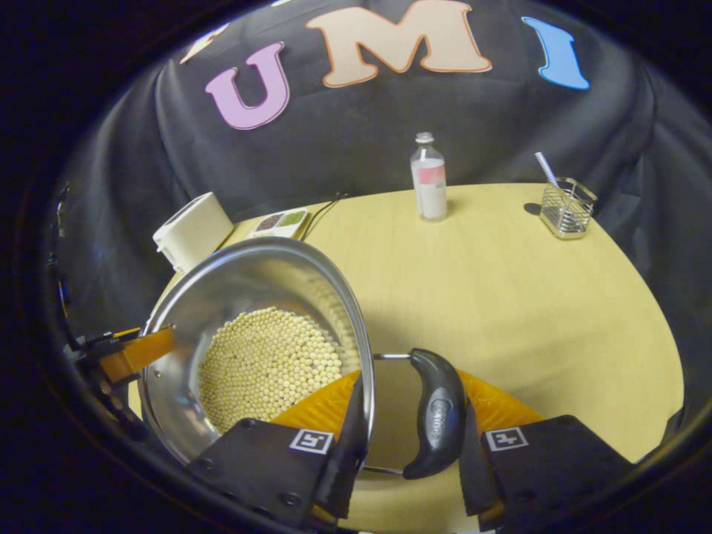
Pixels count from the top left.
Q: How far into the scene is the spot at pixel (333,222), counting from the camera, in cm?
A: That's 55.3 cm.
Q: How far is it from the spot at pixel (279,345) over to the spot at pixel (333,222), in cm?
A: roughly 39.4 cm
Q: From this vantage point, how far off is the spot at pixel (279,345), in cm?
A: 21.6 cm or so.
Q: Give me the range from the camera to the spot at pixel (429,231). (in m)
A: Maybe 0.434 m.
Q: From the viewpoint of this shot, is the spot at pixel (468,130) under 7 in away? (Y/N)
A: N
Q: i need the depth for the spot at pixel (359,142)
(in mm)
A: It's 523 mm away.
